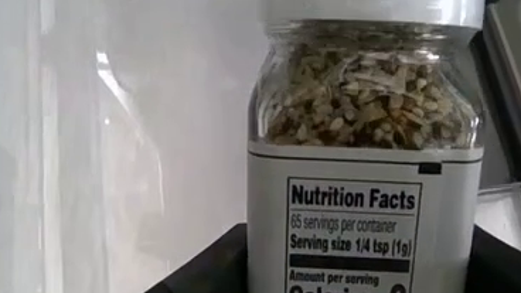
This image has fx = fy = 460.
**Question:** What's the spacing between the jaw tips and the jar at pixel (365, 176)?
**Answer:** About 4 cm

